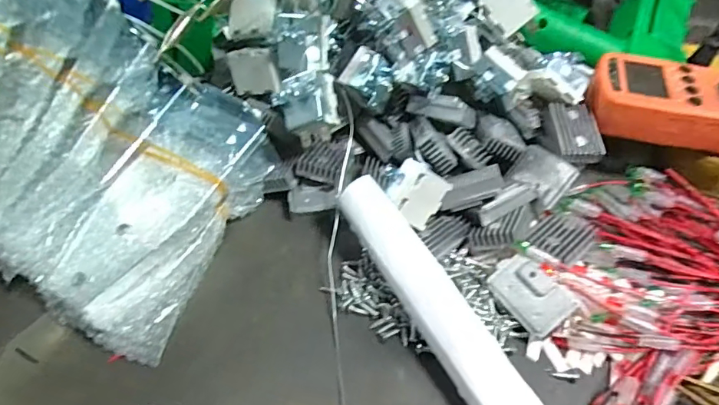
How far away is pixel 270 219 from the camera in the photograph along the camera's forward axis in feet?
1.090

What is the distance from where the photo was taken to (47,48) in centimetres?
25.1

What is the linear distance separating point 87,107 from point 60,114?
0.019 m

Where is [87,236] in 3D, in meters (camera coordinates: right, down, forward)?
(-0.161, 0.020, 0.276)

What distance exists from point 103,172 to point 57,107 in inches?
1.89

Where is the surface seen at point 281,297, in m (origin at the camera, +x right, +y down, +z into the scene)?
(-0.049, 0.060, 0.293)

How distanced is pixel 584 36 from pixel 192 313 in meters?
0.380

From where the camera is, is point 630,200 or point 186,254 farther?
point 630,200

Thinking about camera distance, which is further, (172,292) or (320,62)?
(320,62)

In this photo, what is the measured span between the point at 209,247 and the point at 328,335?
0.096 metres

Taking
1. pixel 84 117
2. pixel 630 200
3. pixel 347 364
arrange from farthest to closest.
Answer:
1. pixel 630 200
2. pixel 84 117
3. pixel 347 364

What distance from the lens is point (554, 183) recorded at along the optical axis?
312mm

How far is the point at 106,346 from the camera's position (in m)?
0.259

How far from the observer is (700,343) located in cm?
25.8

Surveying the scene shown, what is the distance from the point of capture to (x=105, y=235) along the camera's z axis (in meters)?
0.275

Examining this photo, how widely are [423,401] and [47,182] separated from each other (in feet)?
0.832

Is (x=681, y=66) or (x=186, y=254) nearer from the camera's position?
(x=186, y=254)

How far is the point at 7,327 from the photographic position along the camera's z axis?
26.7 cm

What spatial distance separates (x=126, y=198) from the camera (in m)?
0.288

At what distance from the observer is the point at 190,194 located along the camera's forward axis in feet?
0.934

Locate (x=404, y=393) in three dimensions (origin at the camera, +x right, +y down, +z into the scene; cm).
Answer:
(2.4, 10.4, 25.4)

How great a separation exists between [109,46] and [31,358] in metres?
0.185

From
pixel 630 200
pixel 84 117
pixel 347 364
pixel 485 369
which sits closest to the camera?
pixel 485 369
